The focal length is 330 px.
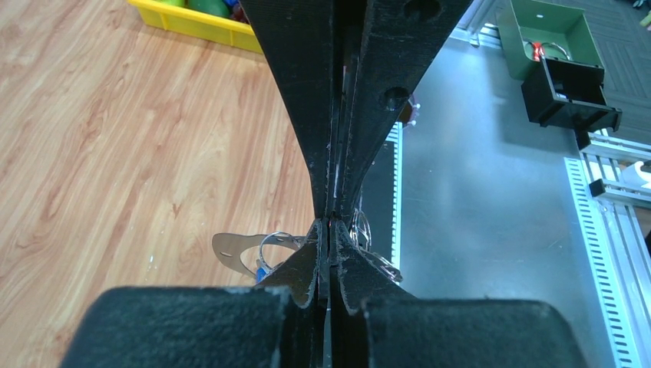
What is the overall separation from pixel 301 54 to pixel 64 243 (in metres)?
0.498

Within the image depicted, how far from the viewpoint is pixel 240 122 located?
56.2cm

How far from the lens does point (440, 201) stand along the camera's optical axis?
55.9cm

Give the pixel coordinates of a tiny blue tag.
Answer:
(261, 271)

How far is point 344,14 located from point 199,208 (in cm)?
45.4

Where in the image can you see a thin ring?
(276, 240)

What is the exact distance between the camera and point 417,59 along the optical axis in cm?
8.3

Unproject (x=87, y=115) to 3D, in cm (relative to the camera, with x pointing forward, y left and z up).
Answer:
(51.6, 38.3, 11.3)

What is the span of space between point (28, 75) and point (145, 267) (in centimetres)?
38.8

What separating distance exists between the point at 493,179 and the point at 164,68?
0.620m

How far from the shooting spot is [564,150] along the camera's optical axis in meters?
0.665

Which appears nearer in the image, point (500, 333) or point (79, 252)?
point (500, 333)

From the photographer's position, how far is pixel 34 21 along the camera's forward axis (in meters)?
0.579

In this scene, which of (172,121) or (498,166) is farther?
(498,166)

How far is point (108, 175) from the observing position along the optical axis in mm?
481

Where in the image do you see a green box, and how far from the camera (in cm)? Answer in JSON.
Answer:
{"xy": [548, 35], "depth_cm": 81.8}

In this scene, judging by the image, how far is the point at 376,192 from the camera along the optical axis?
0.543 metres

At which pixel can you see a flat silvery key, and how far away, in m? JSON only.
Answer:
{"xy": [230, 253], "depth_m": 0.462}

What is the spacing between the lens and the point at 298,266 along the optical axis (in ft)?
0.297

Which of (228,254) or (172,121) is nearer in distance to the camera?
(228,254)

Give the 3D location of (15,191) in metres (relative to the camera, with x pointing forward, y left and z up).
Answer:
(0.448, 0.430, -0.006)
